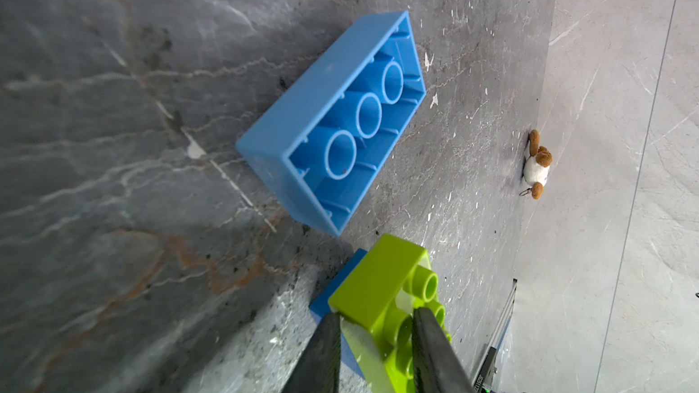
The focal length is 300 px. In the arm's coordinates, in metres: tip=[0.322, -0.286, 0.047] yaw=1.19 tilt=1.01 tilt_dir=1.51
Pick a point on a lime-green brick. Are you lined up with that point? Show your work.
Lime-green brick: at (381, 298)
Where the gripper would land if lowered vertically: (376, 330)
Error right in the picture: about 0.003 m
Error up in the picture: about 0.009 m
Picture right, in the arm's axes = (cos(yaw), sin(yaw)) = (cos(1.19), sin(1.19)) = (0.372, 0.928)
Picture up, in the arm's axes = (-sin(yaw), cos(yaw)) = (-0.928, 0.372)
Move = error right * picture right + error up * picture up = 0.003 * (0.372, 0.928) + 0.009 * (-0.928, 0.372) = (-0.007, 0.006) m
Target = tip + move = (0.322, -0.286) + (-0.007, 0.006) = (0.315, -0.280) m
Length of the move = sqrt((-0.007)^2 + 0.006^2) = 0.009 m
Lined up (within 0.02 m)? 0.009 < 0.02, so yes
